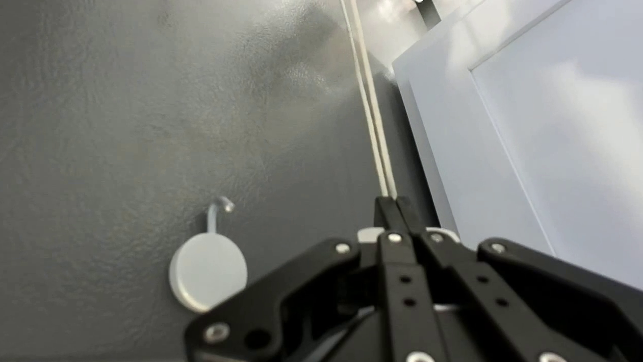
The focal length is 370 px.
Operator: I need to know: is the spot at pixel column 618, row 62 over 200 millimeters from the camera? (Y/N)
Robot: Y
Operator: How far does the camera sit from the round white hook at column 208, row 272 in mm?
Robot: 160 millimeters
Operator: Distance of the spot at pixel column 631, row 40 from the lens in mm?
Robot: 245 millimeters
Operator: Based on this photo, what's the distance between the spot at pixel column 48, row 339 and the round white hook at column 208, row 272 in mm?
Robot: 57 millimeters
